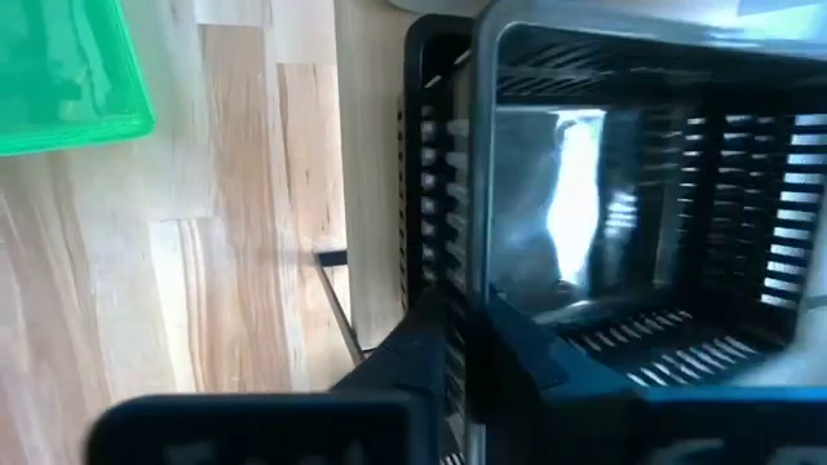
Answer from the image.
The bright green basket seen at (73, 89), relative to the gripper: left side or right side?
left
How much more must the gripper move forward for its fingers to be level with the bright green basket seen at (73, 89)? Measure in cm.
approx. 16 cm
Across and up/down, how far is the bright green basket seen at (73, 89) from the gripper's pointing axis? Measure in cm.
left: 21 cm, up: 5 cm
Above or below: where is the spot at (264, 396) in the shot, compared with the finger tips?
below
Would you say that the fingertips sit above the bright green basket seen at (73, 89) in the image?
no
